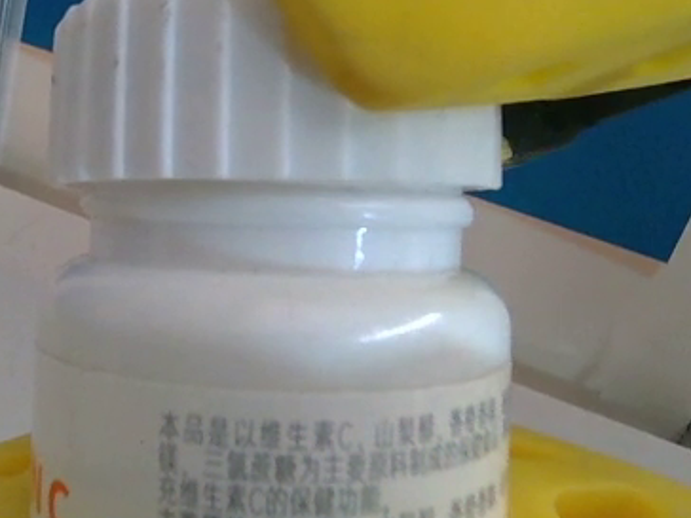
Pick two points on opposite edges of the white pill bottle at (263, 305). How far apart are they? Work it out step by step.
True size: about 3.8 cm
Edge pixels: (48, 301), (505, 310)
Size in pixels = sqrt((505 - 48)^2 + (310 - 301)^2) = 457 px
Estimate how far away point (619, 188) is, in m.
0.616
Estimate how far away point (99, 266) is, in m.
0.061
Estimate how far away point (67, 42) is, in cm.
6.4
